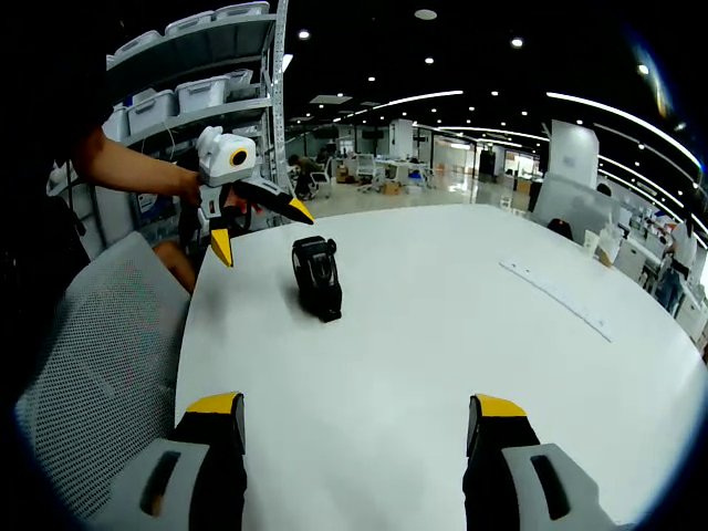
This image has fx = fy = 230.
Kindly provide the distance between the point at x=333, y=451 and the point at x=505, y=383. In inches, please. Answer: Approximately 7.0 inches.
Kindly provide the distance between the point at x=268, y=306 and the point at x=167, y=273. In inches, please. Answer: Approximately 8.2 inches.
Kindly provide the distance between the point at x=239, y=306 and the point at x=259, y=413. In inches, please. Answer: Approximately 6.8 inches.
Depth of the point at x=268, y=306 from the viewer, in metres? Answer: Approximately 0.301 metres.
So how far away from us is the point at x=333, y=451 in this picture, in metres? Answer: Approximately 0.146 metres.
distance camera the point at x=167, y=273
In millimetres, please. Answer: Approximately 304 millimetres.
